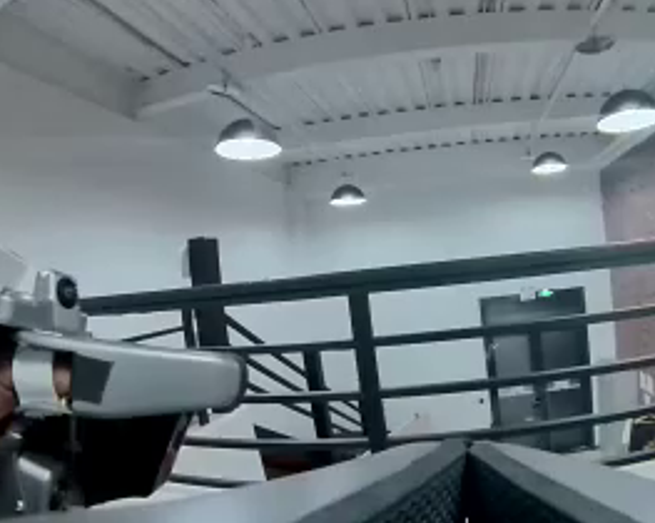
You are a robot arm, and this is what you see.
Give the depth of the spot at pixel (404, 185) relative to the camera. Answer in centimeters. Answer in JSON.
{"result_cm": 594.6}
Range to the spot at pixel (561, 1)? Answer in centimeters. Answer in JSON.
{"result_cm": 214.5}
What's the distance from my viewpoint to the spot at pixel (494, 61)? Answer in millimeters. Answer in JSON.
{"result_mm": 3222}
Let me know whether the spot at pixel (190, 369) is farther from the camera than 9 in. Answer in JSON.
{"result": false}
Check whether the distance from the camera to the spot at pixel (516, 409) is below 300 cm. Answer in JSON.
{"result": false}
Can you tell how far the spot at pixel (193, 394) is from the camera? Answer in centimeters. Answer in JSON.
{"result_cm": 16.8}
